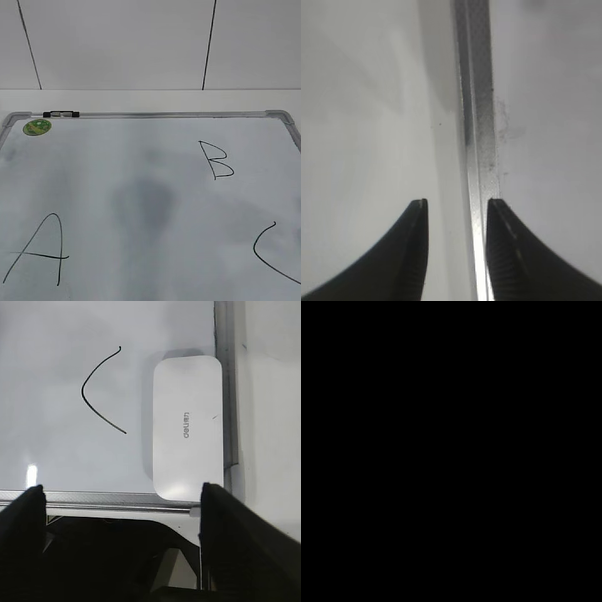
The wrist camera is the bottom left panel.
Prompt: Which way is the eraser at 187,425, left or right of the gripper jaws?
Response: Right, as far as I can tell.

Prompt: What is the projected distance from the fingertips to the eraser at 187,425 along the approach direction?
Response: 147mm in the pointing direction.

